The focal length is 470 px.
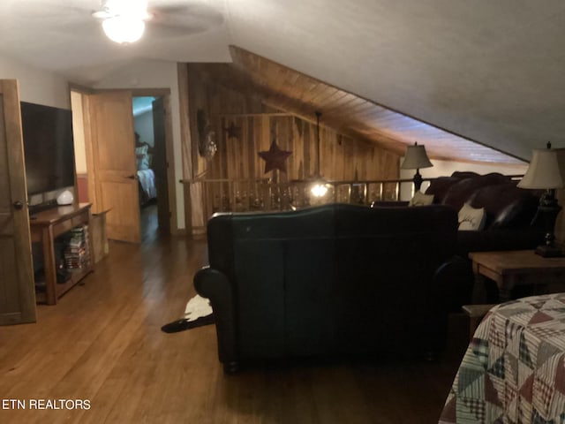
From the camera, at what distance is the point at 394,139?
698 cm

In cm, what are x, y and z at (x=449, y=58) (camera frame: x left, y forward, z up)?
(-100, 280, 92)

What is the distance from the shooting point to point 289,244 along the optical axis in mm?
2451

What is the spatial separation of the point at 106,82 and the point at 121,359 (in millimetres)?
4577

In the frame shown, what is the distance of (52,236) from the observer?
3830mm

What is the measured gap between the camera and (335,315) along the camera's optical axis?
2.55 meters

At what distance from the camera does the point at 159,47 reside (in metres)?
5.38

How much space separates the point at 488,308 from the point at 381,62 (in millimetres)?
2068

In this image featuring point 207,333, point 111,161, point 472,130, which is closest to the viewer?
point 207,333

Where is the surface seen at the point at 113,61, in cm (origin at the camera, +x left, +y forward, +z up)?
(207, 572, 185)

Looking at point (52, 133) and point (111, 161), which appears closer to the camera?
point (52, 133)

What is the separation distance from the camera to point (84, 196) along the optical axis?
6.55 metres

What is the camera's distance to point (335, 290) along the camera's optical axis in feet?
8.28

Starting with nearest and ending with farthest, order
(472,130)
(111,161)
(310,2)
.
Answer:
1. (310,2)
2. (472,130)
3. (111,161)

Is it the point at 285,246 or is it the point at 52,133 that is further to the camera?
the point at 52,133

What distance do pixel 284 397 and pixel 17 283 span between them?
86.0 inches

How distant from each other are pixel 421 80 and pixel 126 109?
4.00 metres

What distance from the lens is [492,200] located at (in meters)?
3.62

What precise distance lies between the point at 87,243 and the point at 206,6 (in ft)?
8.59

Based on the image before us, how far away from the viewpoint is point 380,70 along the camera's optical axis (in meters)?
3.61

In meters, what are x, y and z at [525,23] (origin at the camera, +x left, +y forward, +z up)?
(-1.05, 2.02, 0.82)

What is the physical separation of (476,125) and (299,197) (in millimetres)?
2964

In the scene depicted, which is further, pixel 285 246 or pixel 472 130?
pixel 472 130
